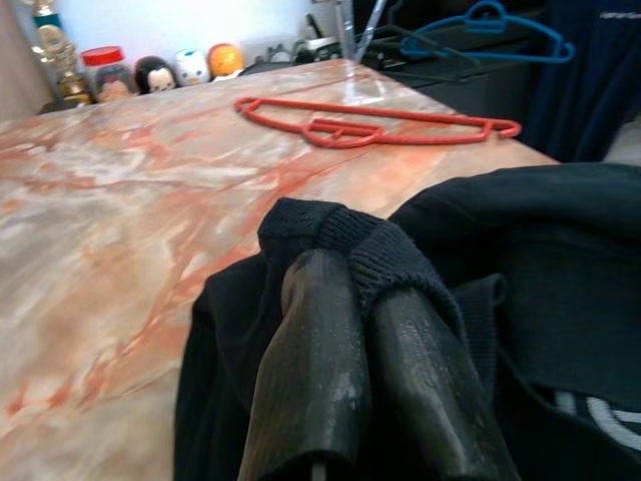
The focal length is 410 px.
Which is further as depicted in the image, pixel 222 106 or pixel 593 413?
pixel 222 106

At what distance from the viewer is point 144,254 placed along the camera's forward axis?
306mm

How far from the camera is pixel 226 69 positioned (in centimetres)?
112.0

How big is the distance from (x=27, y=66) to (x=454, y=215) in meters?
1.128

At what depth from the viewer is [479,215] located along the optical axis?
16.7 cm

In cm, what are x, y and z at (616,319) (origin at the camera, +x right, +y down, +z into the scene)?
(9.9, 2.7, 13.6)

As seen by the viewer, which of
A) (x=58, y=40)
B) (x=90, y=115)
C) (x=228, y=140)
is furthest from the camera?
(x=58, y=40)

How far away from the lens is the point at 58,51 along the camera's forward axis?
956 millimetres

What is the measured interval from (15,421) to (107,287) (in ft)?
0.318

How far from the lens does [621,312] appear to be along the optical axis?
0.445 feet

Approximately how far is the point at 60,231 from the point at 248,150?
0.195 meters

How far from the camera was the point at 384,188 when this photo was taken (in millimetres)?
349

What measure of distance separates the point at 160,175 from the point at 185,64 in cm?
81.5

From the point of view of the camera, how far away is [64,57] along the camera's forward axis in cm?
96.5

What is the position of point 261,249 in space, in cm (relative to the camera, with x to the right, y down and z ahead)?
(-1.9, 0.3, 12.3)

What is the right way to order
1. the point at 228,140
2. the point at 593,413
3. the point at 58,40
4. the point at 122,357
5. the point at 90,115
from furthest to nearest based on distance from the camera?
the point at 58,40 → the point at 90,115 → the point at 228,140 → the point at 122,357 → the point at 593,413

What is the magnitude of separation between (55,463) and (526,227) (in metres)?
0.231

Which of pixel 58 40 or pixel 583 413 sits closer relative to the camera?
pixel 583 413

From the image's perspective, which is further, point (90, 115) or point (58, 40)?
point (58, 40)

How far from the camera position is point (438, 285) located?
74mm

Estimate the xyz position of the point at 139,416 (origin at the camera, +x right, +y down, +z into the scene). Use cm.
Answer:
(-9.1, 8.7, 19.8)

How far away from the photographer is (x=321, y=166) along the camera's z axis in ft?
1.287
